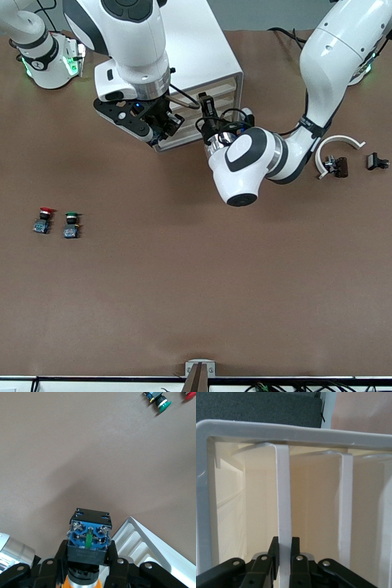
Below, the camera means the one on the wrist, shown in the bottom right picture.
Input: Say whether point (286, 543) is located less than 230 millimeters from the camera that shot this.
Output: Yes
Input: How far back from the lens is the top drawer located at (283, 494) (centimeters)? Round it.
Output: Roughly 14 centimeters
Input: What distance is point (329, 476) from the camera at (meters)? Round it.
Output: Roughly 0.17 meters
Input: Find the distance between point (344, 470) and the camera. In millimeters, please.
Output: Roughly 157 millimeters
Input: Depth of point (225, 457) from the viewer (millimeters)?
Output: Roughly 170 millimeters
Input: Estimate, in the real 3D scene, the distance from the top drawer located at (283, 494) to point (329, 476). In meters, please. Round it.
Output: Roughly 0.06 meters
